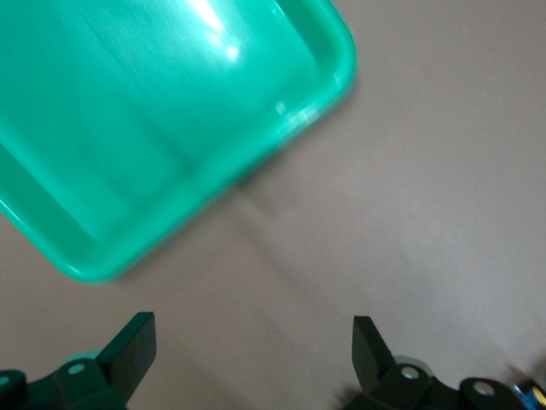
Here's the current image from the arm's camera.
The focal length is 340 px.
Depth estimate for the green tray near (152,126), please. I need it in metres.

Roughly 0.234 metres

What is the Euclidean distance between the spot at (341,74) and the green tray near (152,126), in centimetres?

Roughly 13.2 centimetres

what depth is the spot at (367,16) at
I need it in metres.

Roughly 0.214 metres

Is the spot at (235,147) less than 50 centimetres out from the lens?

Yes

